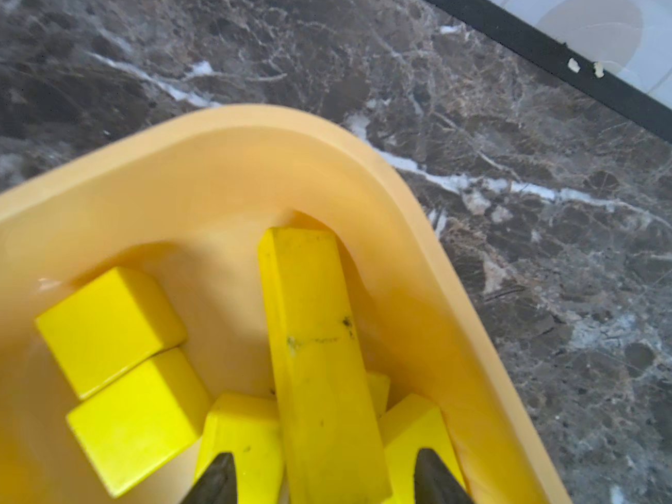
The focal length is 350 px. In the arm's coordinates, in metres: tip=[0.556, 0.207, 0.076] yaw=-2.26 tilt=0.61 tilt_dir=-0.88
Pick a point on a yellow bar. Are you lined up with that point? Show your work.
Yellow bar: at (322, 366)
Where the gripper would land if lowered straight down: (322, 459)
Gap right in the picture ≈ 0.001 m
Gap up in the picture ≈ 0.024 m
Picture right, in the arm's axes = (cos(yaw), sin(yaw)) = (cos(-2.26), sin(-2.26)) = (-0.636, -0.772)
Picture up, in the arm's axes = (-sin(yaw), cos(yaw)) = (0.772, -0.636)
Move = gap right * picture right + gap up * picture up = 0.001 * (-0.636, -0.772) + 0.024 * (0.772, -0.636) = (0.018, -0.016) m
Goal = tip + move = (0.556, 0.207) + (0.018, -0.016) = (0.574, 0.191) m
Distance to move = sqrt(0.018^2 + (-0.016)^2) = 0.024 m
Lined up (within 0.02 m)? 0.024 >= 0.02, so no
